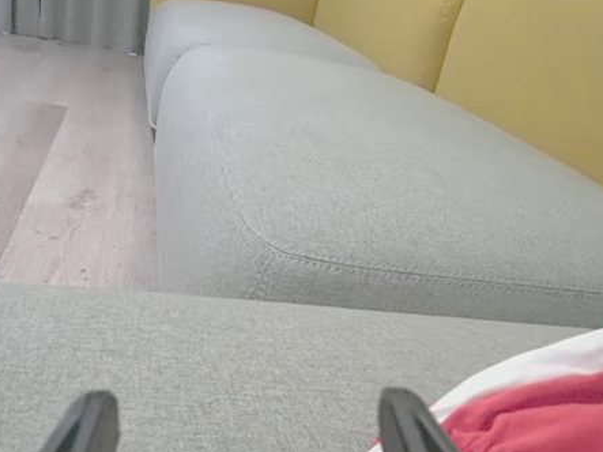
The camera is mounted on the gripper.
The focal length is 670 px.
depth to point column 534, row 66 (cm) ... 127.8
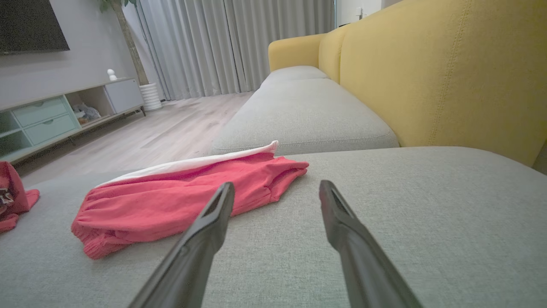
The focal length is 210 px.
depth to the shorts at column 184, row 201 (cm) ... 24.4
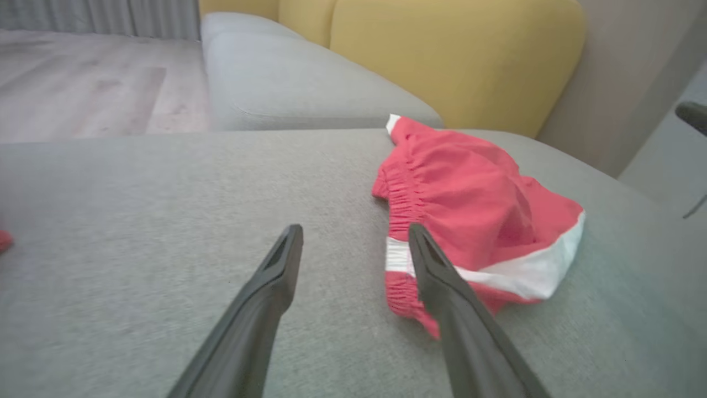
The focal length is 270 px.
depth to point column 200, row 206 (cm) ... 20.5
